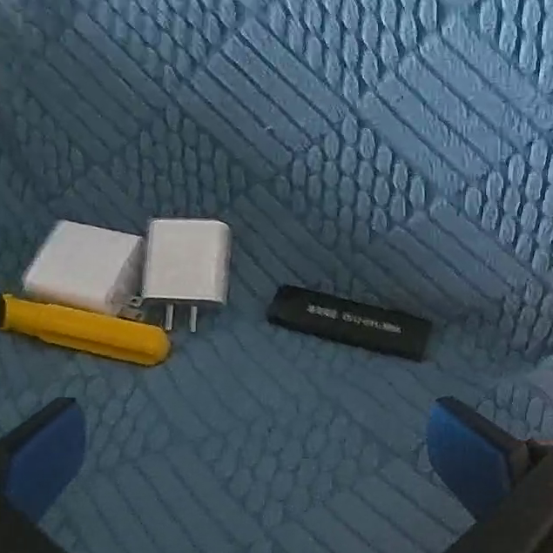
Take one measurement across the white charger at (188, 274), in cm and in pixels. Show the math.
Real size ≈ 4.4 cm
Opposite edges: (143, 272), (228, 277)
Size in the image = √((228 − 143)² + (277 − 272)²) = 85 px
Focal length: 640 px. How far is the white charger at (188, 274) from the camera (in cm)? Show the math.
Depth = focal length × real size ÷ size in the image = 640 × 4.4 ÷ 85 = 33.1 cm
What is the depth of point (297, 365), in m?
0.304
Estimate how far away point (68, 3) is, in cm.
30.1
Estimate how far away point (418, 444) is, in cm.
26.3
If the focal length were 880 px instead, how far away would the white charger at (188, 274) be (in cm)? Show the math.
Depth = focal length × real size ÷ size in the image = 880 × 4.4 ÷ 85 = 45.6 cm
